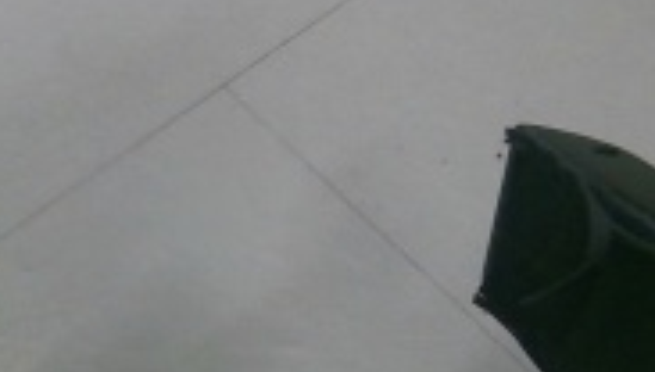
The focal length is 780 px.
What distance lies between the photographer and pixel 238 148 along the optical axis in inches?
5.90

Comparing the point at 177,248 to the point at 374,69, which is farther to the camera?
the point at 374,69

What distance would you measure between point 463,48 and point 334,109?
0.03m

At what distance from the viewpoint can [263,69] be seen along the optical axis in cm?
16.0

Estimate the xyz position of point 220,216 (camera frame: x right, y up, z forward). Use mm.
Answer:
(-20, -6, 142)

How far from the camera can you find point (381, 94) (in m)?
0.16

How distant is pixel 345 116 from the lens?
0.514 feet

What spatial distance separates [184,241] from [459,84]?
6.5 cm

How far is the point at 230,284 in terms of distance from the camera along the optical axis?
13.5 centimetres

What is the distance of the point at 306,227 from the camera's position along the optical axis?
0.14 m

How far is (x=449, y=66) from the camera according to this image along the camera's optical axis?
166mm

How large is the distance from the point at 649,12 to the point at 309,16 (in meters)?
0.07

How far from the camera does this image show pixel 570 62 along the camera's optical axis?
0.559 feet

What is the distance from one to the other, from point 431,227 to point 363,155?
19mm

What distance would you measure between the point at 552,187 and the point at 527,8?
8.9 cm

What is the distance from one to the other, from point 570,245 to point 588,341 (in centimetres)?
1.1

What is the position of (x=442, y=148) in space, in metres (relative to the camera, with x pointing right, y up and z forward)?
(0.021, 0.007, 0.156)

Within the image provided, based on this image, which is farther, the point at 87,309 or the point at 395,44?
the point at 395,44

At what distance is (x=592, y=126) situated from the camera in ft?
0.53

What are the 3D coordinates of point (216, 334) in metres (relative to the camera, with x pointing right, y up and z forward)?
(-0.019, -0.025, 0.130)
